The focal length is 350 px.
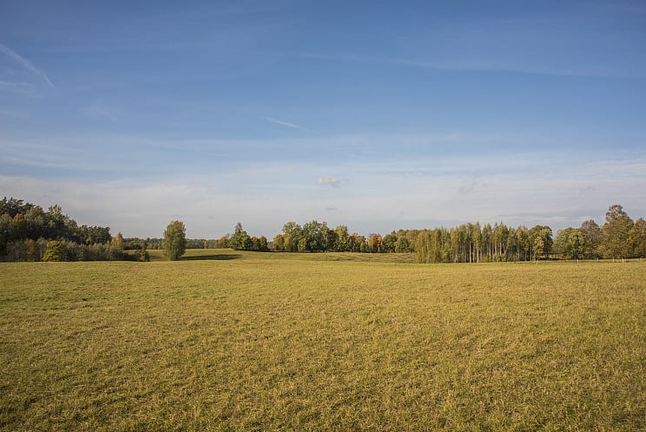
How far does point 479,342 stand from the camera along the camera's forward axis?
10.9m

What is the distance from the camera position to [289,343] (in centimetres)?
1135

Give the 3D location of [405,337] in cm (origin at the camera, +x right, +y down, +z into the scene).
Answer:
(273, 401, 1172)

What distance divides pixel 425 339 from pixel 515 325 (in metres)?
3.84

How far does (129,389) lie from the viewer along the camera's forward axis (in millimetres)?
7965

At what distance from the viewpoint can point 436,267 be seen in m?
49.4

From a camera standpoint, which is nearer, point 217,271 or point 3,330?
point 3,330

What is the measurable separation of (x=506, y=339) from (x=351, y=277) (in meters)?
22.2

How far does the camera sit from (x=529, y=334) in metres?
11.4

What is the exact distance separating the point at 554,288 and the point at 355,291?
36.9 ft

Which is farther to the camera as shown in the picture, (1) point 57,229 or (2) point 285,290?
(1) point 57,229

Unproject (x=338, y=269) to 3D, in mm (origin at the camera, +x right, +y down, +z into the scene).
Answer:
(1967, 6706, 44333)

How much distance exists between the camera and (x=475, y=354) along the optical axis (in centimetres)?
985

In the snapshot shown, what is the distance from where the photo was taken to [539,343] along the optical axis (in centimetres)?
1058

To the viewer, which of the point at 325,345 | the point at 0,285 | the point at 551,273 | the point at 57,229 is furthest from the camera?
the point at 57,229

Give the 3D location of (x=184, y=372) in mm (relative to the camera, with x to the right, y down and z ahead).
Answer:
(-3479, 3932, 8996)

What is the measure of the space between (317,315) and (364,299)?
4746 mm

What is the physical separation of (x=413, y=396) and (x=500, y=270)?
30.0 meters

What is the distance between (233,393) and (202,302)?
12.3 meters

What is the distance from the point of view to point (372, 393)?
25.2 feet

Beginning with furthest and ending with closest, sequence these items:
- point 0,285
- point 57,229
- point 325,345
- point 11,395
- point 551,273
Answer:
point 57,229
point 551,273
point 0,285
point 325,345
point 11,395

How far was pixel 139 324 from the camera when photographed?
14.1 m

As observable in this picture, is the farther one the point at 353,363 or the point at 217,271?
the point at 217,271
